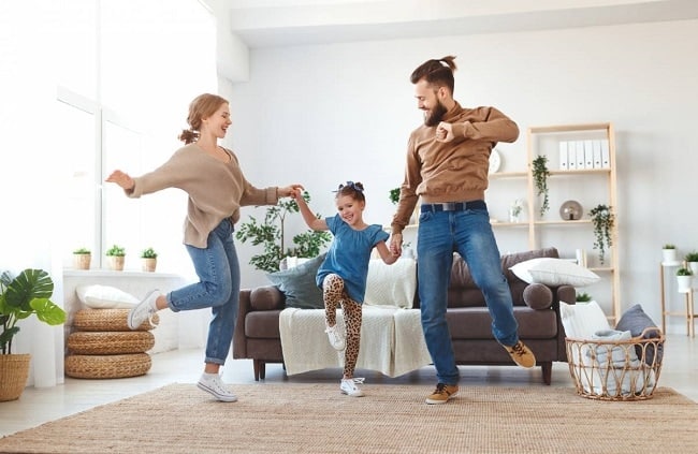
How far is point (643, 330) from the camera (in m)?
3.732
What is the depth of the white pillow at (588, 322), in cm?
381.4
